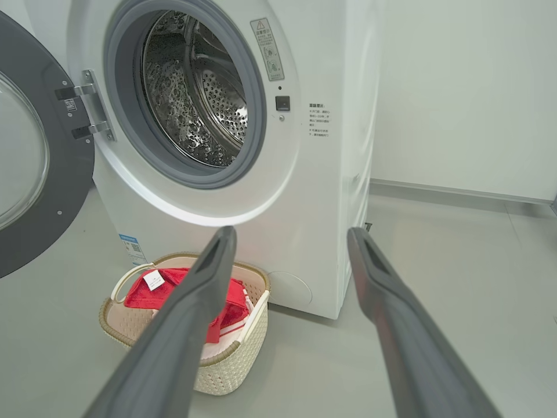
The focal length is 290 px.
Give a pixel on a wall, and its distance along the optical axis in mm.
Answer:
[489, 86], 795 mm

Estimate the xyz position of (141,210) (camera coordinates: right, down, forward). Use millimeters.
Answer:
(-306, 3, 631)

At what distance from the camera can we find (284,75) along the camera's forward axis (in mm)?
405

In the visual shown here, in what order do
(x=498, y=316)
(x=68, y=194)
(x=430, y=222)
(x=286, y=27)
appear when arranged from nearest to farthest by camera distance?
1. (x=286, y=27)
2. (x=68, y=194)
3. (x=498, y=316)
4. (x=430, y=222)

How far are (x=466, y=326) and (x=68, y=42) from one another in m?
0.94

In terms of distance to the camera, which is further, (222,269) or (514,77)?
(514,77)

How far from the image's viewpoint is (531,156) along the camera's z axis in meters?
0.82

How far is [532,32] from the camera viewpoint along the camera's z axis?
705 mm

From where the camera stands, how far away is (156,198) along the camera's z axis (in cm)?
61.5

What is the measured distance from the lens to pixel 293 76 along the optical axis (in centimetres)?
39.7

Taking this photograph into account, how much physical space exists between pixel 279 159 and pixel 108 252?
0.73m

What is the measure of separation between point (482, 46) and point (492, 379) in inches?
31.76

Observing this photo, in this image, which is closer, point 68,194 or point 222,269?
point 222,269

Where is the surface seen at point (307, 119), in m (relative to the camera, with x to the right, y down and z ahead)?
(0.038, -0.123, 0.400)

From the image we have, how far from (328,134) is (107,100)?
17.19 inches

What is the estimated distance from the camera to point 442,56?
80.8cm

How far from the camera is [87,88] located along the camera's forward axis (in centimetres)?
53.8

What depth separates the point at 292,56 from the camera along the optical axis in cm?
37.7
